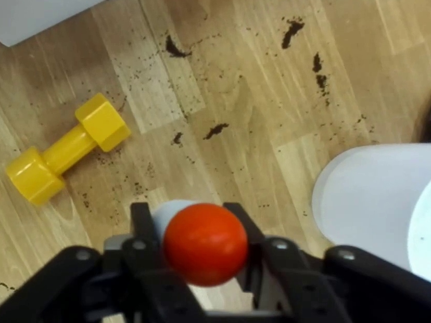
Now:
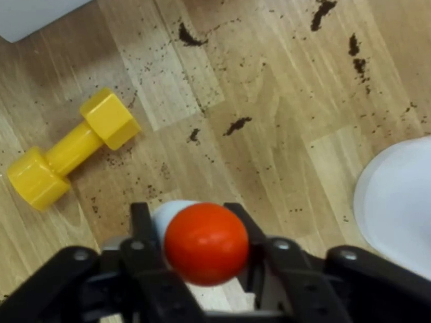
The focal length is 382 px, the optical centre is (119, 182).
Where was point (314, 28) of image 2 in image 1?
[284, 46]
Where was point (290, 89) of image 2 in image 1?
[262, 100]
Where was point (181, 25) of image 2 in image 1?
[168, 38]
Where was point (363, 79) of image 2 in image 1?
[323, 93]
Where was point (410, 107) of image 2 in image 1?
[361, 119]
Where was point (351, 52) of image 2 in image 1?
[314, 69]
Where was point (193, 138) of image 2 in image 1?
[176, 140]
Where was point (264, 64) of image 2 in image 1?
[240, 76]
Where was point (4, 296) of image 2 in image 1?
[0, 284]
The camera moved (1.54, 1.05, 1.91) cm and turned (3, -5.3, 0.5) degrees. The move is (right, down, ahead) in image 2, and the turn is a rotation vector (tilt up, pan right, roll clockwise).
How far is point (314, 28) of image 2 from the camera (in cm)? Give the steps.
In image 1: (284, 46)
Lens distortion: small
Without the rotation = (284, 46) rotated by (-3, 5.3, -0.5) degrees = (323, 61)
Parallax in y = 61 − 28 = 33 px
Pixels from centre = 61 − 182 = -121 px
Depth = (focal length × move down − pixels from centre × move ahead) ÷ parallax = (382 × 1.05 − (-121) × 1.91) ÷ 33 = (401.1 − (-231.11)) ÷ 33 = 632.21 ÷ 33 = 19.2 cm
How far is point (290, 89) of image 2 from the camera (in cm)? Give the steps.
In image 1: (262, 100)
Lens distortion: small
Without the rotation = (262, 100) rotated by (-3, 5.3, -0.5) degrees = (301, 116)
Parallax in y = 116 − 89 = 27 px
Pixels from centre = 116 − 182 = -66 px
Depth = (focal length × move down − pixels from centre × move ahead) ÷ parallax = (382 × 1.05 − (-66) × 1.91) ÷ 27 = (401.1 − (-126.06)) ÷ 27 = 527.16 ÷ 27 = 19.5 cm
